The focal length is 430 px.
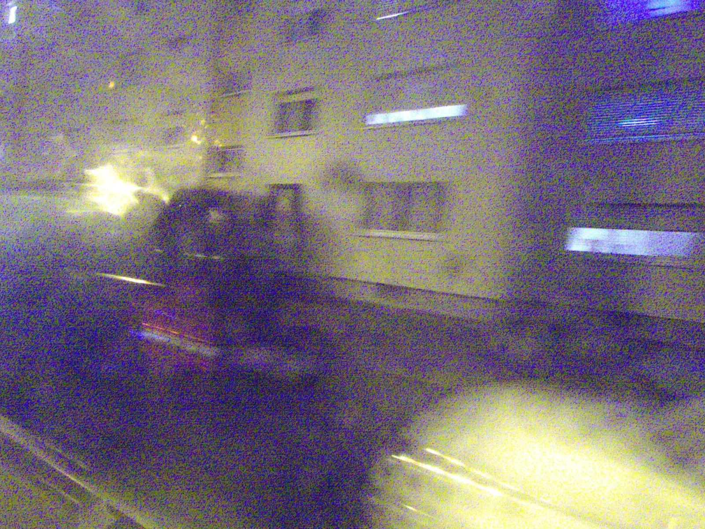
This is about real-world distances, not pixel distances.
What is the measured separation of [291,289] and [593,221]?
10.4 metres

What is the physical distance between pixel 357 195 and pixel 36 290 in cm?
954

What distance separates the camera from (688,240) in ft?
34.2

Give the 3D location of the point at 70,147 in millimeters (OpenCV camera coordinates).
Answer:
(-14261, -5710, 21755)

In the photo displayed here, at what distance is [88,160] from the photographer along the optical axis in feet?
66.5

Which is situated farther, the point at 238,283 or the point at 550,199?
the point at 550,199

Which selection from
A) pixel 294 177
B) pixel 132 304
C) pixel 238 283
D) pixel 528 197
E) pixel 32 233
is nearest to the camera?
pixel 132 304

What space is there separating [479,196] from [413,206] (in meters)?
2.13

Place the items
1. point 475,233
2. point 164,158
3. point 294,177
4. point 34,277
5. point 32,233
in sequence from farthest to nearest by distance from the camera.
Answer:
point 164,158 > point 294,177 > point 475,233 > point 32,233 > point 34,277

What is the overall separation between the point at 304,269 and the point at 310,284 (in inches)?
10.2

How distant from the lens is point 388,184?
37.9 ft

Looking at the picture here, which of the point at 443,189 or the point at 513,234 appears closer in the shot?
the point at 513,234

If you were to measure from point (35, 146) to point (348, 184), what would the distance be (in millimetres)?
21460

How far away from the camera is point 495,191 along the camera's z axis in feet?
32.2

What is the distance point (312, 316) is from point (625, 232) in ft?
34.7

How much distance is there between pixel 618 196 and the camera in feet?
35.3

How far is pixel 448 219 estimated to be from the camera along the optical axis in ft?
34.0

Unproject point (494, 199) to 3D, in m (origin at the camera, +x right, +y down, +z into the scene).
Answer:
(3.15, -1.39, 9.82)

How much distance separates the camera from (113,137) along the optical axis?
1949cm

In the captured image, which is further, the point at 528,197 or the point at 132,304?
the point at 528,197

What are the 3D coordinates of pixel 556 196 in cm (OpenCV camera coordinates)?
(530, -170, 1153)

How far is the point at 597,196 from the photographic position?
1100cm

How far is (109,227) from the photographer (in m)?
2.76
